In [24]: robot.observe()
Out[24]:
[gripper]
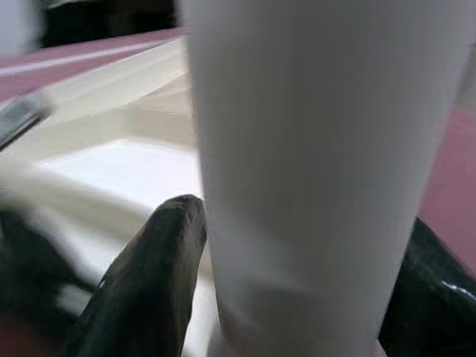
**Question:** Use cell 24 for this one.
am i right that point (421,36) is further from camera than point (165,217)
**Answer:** No

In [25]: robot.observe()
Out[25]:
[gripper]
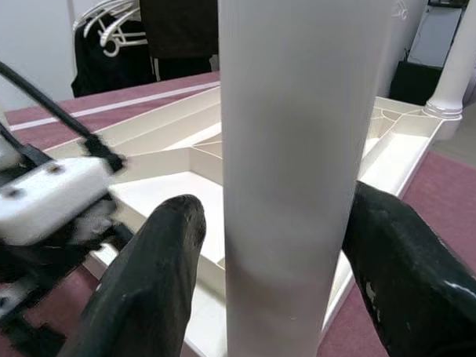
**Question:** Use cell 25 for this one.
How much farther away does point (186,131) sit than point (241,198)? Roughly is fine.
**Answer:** That's about 35 cm.

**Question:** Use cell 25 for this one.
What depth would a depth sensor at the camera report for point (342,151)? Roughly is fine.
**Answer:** 7 cm or so.

